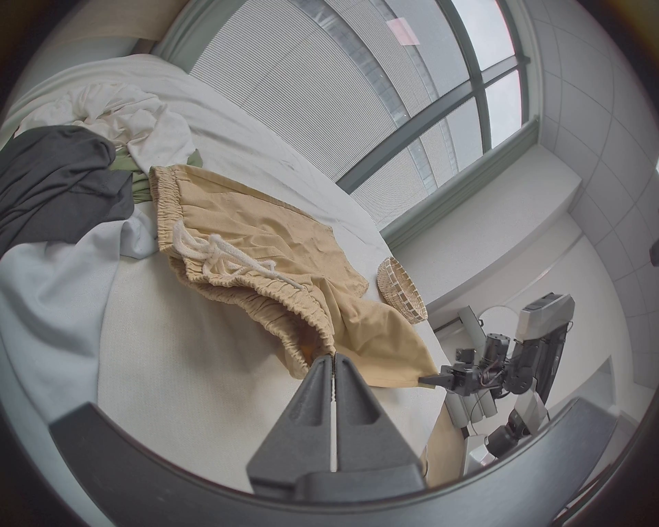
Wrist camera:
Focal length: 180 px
> Report the depth value at the surface at 352,315. Give it in mm. Reply in plain English.
244 millimetres from the camera.
> Estimate how far from the lens the surface at 236,176 is. Give it in mm. Reply in plain English.
329 millimetres from the camera.
> When you look at this picture and think about how far things are from the camera, which would you say is nearer, the surface at 457,182 or the surface at 221,146? Reply in plain English.
Going with the surface at 221,146.
> nearer the camera? the surface at 448,372 or the surface at 374,377
Reply in plain English.
Looks like the surface at 374,377.
> What is the distance between the camera and the surface at 206,155 in mm? Reply in plain English.
282 millimetres.
